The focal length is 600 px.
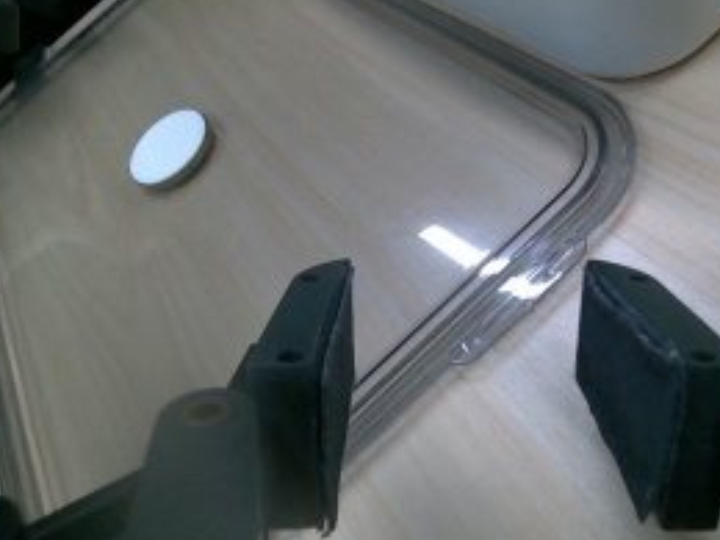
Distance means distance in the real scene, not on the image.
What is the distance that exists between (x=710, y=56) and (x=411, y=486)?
133 millimetres

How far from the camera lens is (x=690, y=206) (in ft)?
0.44

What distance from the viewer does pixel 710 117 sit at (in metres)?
0.14

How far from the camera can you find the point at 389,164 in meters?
0.18

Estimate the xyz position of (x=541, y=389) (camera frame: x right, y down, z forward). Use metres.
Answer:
(0.040, 0.026, 0.130)

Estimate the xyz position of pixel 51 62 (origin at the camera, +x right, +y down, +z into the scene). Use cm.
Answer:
(-16.6, -11.3, 34.1)

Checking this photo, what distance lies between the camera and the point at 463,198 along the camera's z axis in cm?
16.4

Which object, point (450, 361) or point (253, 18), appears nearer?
point (450, 361)

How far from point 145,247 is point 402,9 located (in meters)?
0.13

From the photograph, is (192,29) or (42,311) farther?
(192,29)

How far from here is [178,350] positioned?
7.43 inches

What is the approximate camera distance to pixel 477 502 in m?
0.12

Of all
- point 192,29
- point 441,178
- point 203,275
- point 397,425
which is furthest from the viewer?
point 192,29

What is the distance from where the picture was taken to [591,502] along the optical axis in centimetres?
11.5

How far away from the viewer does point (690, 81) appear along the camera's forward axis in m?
0.15

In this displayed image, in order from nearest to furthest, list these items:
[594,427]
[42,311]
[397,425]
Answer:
[594,427], [397,425], [42,311]

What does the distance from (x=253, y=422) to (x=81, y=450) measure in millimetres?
146

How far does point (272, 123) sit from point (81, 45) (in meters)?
0.18

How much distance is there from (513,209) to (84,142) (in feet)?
0.70

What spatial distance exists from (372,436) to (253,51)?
177mm

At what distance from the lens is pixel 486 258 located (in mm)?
151

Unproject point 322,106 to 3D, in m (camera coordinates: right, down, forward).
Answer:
(-0.013, -0.058, 0.214)

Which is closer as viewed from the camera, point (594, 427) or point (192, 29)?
point (594, 427)
